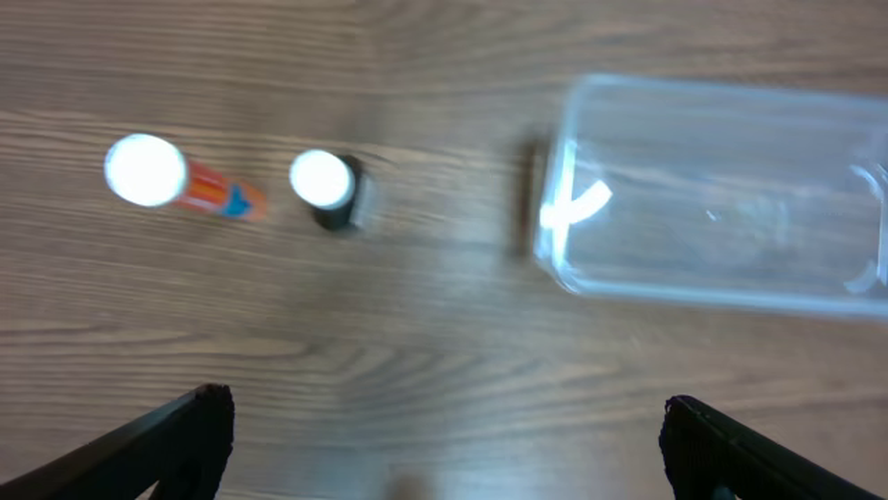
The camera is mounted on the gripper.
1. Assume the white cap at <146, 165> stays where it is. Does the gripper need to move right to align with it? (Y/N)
N
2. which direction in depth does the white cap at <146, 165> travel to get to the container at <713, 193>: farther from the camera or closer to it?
farther
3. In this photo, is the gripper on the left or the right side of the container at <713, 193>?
left
